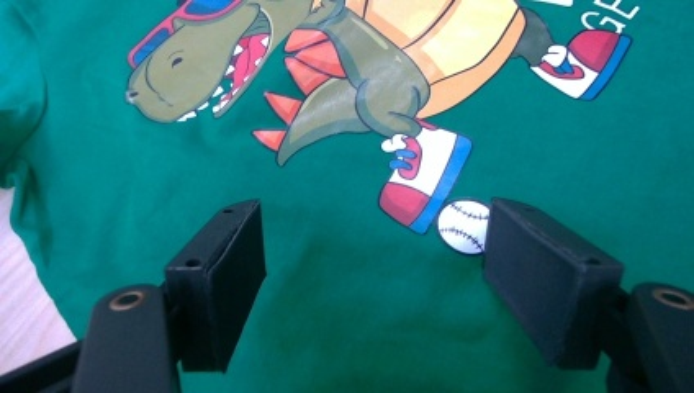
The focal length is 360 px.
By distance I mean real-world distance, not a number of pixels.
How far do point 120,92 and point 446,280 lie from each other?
0.539ft

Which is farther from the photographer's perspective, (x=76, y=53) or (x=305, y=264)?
(x=76, y=53)

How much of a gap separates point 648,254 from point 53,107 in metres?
0.234

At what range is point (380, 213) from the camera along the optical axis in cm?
10.1

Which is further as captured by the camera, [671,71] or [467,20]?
[467,20]

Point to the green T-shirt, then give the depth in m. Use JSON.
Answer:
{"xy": [344, 326], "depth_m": 0.090}

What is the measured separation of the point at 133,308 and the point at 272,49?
120 millimetres

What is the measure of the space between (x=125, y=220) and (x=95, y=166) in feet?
0.124

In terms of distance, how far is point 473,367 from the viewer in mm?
82

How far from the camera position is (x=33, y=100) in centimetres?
17.0

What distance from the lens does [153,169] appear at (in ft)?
0.436

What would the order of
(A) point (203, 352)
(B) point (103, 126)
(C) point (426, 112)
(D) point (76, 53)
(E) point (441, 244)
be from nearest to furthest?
(A) point (203, 352) < (E) point (441, 244) < (C) point (426, 112) < (B) point (103, 126) < (D) point (76, 53)

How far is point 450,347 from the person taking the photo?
84 mm

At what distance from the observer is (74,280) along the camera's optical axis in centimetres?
11.7

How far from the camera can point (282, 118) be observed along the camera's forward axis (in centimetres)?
12.9

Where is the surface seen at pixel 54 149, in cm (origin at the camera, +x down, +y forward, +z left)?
(-2.1, 15.6, 12.9)

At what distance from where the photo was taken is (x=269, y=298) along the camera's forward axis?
9.7cm

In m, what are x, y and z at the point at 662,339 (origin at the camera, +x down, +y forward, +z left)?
(0.020, 0.050, -0.044)
